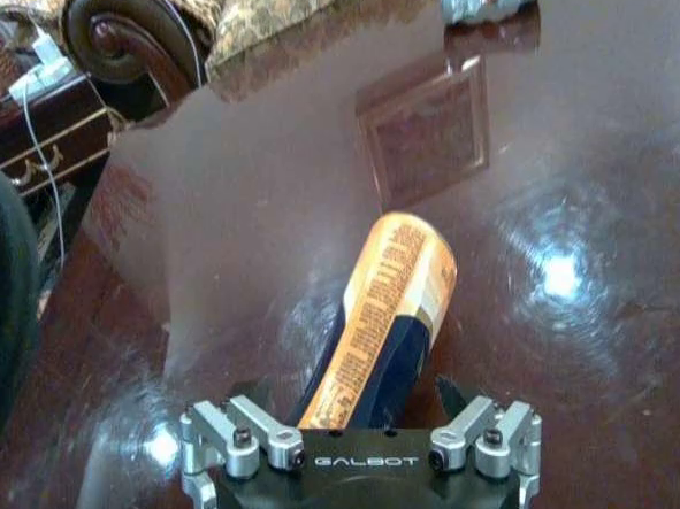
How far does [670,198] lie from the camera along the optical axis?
264mm

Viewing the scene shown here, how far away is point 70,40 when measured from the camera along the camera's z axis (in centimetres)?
103.6

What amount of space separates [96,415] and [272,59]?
532 mm

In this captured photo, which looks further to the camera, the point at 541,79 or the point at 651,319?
the point at 541,79

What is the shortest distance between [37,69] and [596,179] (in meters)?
1.528

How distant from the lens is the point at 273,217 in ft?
1.348

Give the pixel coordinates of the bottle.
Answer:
(390, 306)

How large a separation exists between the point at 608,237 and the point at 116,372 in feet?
1.401

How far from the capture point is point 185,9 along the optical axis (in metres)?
1.085

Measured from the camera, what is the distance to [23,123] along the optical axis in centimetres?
120.9

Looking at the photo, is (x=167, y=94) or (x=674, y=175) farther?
(x=167, y=94)

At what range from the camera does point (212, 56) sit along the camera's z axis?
1104mm

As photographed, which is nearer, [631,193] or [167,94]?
[631,193]

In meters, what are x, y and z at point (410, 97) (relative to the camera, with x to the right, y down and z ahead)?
(0.084, -0.143, 0.455)

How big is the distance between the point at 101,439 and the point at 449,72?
0.464 meters

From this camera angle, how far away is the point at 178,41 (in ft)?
3.553

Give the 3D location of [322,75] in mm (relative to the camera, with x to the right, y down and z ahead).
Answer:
(-27, -206, 575)

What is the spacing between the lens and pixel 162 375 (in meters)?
0.335
